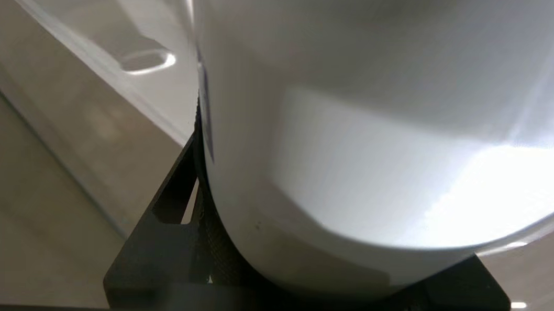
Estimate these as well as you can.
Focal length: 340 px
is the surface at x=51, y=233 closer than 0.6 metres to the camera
Yes.
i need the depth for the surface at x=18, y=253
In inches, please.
Approx. 12.3 inches.
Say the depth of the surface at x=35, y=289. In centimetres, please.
Approx. 32.2 centimetres.
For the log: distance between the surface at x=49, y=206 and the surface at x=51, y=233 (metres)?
Approx. 0.027 metres.
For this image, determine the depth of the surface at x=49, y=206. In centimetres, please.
Approx. 30.1 centimetres.
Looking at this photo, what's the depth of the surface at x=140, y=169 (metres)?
Approx. 0.291 metres.
